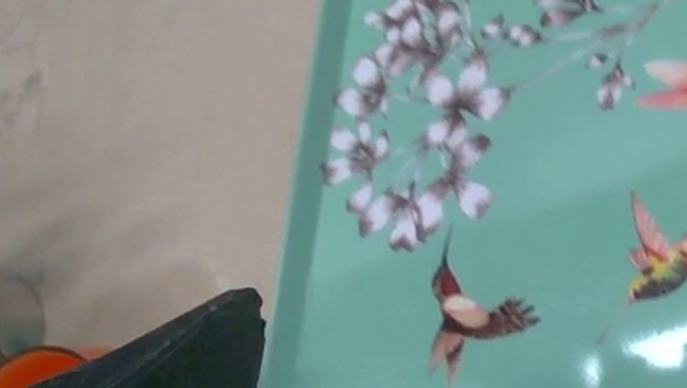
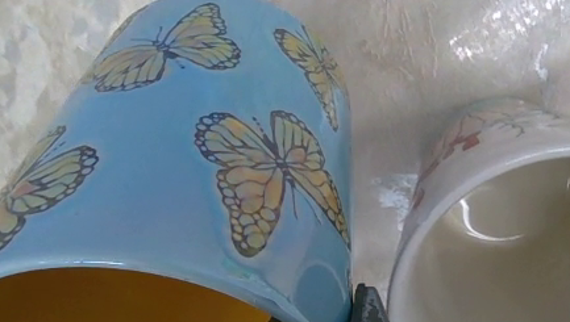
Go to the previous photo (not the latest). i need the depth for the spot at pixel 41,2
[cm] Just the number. 57.7
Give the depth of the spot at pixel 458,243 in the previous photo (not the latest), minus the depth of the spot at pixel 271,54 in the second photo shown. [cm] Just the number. 26.2
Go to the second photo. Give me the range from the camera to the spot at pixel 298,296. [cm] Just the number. 10.1
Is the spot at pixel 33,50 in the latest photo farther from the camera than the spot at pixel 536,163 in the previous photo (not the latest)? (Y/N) N.
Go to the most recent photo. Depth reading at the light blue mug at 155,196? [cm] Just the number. 10.3
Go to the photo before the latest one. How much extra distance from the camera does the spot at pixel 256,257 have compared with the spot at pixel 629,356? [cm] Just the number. 10.5
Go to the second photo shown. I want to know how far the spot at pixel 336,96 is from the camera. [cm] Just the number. 16.0
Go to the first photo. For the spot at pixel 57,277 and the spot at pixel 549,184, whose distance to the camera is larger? spot at pixel 57,277
